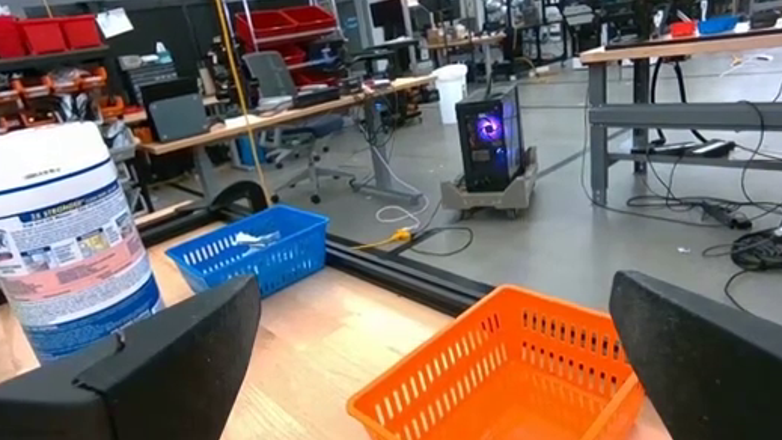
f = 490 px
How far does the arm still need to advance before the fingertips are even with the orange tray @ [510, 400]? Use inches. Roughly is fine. 6 in.
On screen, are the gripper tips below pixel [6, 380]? No.
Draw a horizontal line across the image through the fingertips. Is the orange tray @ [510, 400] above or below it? Below.
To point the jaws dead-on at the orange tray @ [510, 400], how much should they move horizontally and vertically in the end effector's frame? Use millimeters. 70 mm right, then 176 mm down.
